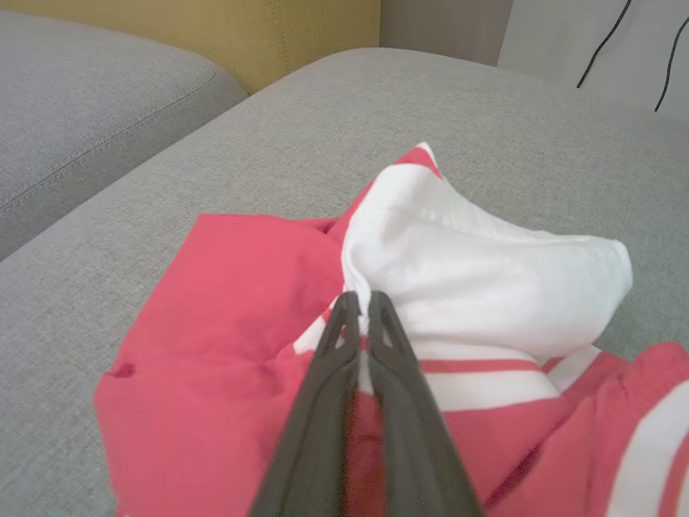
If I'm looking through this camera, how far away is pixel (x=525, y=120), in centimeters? 32.2 cm
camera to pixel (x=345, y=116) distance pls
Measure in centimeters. 32.1 cm
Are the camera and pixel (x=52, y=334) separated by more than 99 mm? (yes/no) yes
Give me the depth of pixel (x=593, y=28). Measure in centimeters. 74.9 cm
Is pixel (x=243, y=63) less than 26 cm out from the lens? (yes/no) no
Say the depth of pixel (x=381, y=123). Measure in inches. 12.2 in
